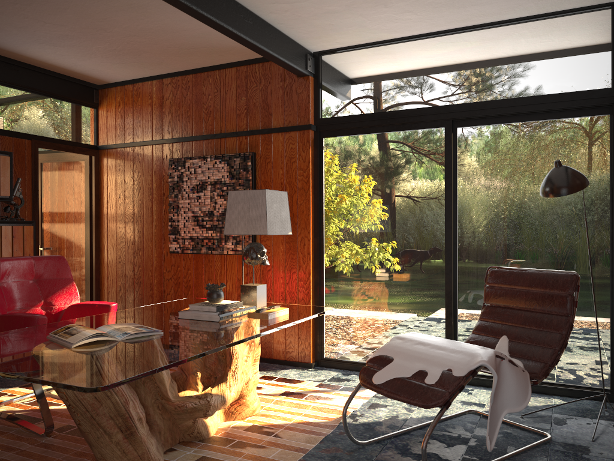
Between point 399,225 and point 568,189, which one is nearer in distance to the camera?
point 568,189

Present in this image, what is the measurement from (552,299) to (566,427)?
73 centimetres

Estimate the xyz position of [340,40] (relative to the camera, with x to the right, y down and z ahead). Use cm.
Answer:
(26, -146, 410)

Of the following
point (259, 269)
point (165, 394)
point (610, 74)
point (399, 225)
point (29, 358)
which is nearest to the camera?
point (29, 358)

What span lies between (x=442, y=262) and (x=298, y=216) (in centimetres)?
121

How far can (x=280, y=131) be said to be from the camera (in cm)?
441

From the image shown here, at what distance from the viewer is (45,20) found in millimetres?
3678

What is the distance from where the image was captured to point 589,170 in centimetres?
354

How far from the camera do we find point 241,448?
273 cm

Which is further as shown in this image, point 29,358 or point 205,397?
point 205,397

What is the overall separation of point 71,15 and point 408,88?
2434 mm

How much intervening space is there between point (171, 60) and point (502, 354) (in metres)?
3.57

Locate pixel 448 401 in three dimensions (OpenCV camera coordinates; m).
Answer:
(0.62, 0.75, 2.33)

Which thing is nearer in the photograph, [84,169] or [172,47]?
[172,47]

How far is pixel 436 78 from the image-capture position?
393 centimetres

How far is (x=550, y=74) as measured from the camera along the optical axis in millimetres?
3598

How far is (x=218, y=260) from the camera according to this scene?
15.5ft

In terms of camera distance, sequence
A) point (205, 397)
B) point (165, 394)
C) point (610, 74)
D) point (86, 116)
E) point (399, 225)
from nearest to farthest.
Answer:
point (165, 394) → point (205, 397) → point (610, 74) → point (399, 225) → point (86, 116)

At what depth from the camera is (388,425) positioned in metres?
3.04

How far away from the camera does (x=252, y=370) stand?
3.28 meters

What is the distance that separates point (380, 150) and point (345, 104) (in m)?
0.48

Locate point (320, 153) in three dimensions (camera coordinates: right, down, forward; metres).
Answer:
(0.11, -0.63, 4.35)

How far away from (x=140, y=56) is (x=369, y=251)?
2504 millimetres
